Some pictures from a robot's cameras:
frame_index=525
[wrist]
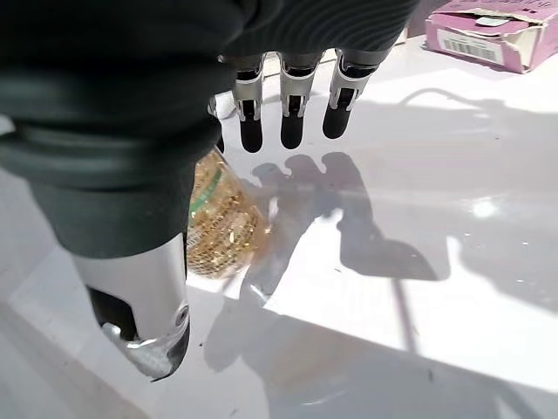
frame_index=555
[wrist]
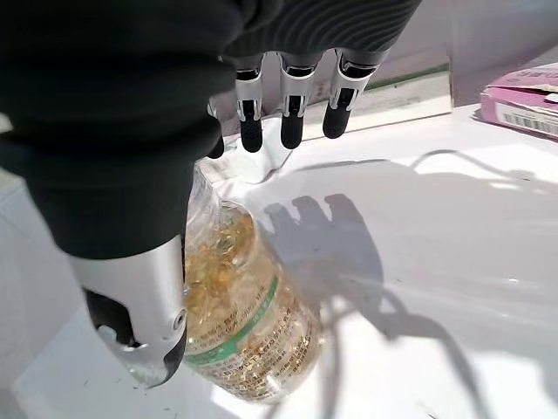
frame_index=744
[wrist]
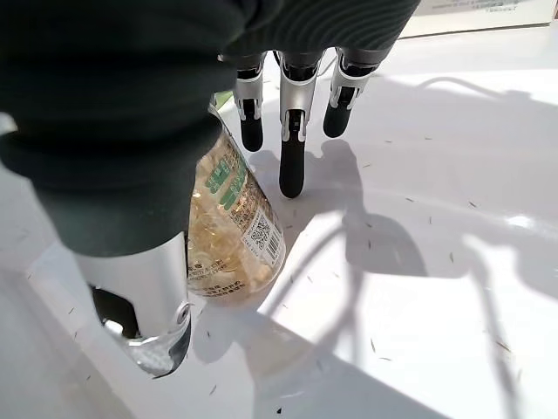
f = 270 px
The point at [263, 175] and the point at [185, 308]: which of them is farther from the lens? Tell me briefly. The point at [263, 175], by depth.
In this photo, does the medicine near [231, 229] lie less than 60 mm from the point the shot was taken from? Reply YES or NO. NO
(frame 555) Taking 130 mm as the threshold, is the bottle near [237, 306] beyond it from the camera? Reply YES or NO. NO
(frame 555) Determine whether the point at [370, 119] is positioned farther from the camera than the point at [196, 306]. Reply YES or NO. YES
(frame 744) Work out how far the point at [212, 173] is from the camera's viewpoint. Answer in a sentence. I'd say 90 mm.
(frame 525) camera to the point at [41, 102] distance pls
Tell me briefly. Approximately 41 mm.
